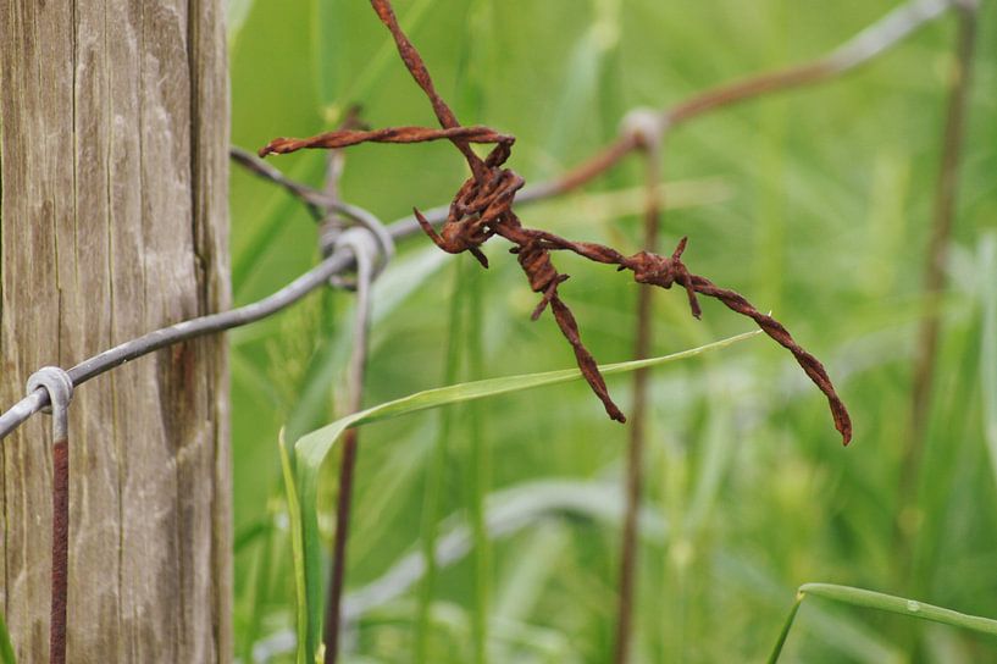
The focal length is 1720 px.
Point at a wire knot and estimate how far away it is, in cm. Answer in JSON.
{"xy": [665, 272], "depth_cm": 53.9}
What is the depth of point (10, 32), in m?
0.537
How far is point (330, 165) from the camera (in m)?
0.698
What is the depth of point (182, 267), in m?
0.568
